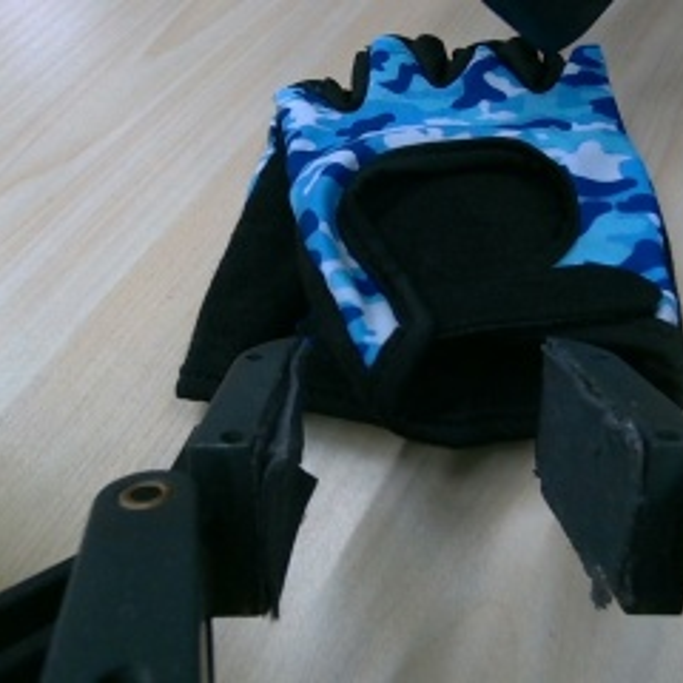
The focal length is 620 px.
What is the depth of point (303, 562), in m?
0.127
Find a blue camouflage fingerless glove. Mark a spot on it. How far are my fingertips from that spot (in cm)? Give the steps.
Where the fingertips would meet: at (429, 376), depth ~ 11.2 cm
Blue camouflage fingerless glove: at (451, 234), depth ~ 11.9 cm
Ahead = object depth - fingertip depth = 11.9 - 11.2 = 0.7 cm
Right of the fingertips ~ 0.5 cm
Down from the fingertips ~ -2.7 cm
Distance = sqrt(ahead**2 + right**2 + down**2) = sqrt(0.7**2 + 0.5**2 + (-2.7)**2) = 2.8 cm
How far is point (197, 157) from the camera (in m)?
0.201
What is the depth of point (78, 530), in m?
0.137
